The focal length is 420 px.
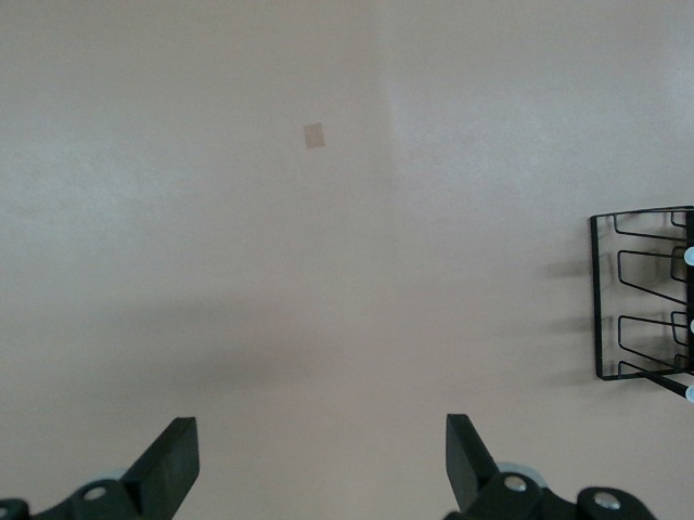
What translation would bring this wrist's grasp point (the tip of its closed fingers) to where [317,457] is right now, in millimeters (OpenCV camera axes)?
(-37, 210, 426)

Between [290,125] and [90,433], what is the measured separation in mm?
510

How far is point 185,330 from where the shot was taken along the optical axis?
0.571 metres

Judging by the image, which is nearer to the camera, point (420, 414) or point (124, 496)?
point (124, 496)

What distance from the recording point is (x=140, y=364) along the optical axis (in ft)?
1.889

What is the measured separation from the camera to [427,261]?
562mm

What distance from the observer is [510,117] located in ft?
1.778

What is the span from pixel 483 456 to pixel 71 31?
66.7 cm

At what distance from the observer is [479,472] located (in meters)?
0.113

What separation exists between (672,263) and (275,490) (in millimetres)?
630

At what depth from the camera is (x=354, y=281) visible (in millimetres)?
564

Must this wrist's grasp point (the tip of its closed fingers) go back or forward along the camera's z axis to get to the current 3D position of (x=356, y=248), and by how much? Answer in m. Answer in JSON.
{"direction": "forward", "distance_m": 0.395}

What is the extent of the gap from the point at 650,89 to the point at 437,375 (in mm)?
466

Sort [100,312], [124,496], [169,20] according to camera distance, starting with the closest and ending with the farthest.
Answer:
[124,496], [169,20], [100,312]

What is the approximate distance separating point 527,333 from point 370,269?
0.233 metres

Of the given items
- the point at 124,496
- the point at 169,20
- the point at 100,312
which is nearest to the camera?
the point at 124,496

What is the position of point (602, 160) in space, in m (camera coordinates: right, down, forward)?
(0.331, -0.137, 0.547)

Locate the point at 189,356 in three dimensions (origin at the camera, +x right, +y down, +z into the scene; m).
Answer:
(-0.221, 0.127, 0.575)

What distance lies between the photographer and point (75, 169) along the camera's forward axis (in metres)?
0.548

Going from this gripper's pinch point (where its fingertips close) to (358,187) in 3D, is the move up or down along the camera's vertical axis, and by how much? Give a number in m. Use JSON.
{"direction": "up", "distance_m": 0.163}

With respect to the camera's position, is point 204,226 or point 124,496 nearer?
point 124,496

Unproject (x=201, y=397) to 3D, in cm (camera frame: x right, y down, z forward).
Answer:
(-20.7, 18.4, 58.1)

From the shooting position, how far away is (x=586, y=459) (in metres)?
0.591

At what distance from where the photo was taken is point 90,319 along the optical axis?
1.867ft

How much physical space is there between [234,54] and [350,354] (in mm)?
421

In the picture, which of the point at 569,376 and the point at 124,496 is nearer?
the point at 124,496

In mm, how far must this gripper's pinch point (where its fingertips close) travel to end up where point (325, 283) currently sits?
402
